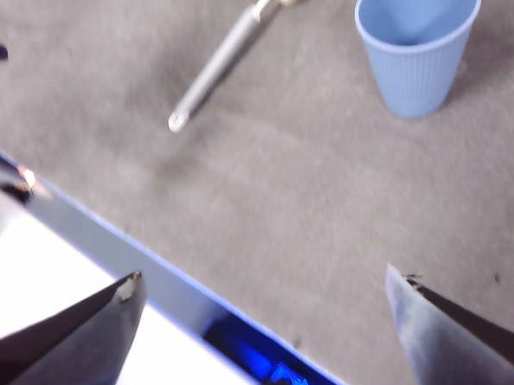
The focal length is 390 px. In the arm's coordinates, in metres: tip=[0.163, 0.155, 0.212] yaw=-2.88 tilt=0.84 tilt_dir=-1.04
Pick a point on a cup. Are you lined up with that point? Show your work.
Cup: pixel (418, 56)
Spot straight below the gripper: (341, 343)
Offset right in the image ≈ 0.079 m
Offset up in the image ≈ 0.181 m
Image right, in the arm's axes = (cos(yaw), sin(yaw)) = (cos(-2.88), sin(-2.88)) = (-0.966, -0.259)
Image up, in the arm's axes = (-sin(yaw), cos(yaw)) = (0.259, -0.966)
Move = offset right × image right + offset up × image up = 0.079 × (-0.966, -0.259) + 0.181 × (0.259, -0.966) = (-0.029, -0.195) m
Target = tip + move = (0.163, 0.155) + (-0.029, -0.195) = (0.134, -0.040) m
Length of the move = √((-0.029)² + (-0.195)²) = 0.197 m
Lined up (within 0.02 m)? 0.197 ≥ 0.02, so no
